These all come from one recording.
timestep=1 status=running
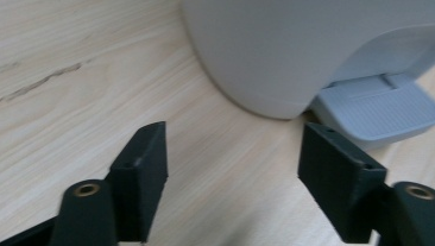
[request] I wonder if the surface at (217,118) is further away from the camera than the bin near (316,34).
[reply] yes
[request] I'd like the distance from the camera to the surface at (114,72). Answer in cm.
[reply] 17.2 cm
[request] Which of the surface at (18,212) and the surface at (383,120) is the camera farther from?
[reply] the surface at (383,120)
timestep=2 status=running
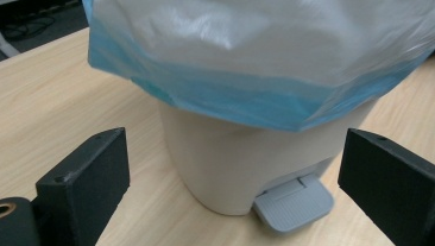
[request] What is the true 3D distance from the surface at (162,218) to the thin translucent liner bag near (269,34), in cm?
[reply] 21.1 cm
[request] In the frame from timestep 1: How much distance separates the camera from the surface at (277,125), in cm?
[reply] 16.6 cm
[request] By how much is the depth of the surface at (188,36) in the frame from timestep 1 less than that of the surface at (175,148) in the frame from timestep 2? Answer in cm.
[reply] 3.6 cm
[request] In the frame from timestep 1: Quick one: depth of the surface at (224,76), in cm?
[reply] 16.1 cm
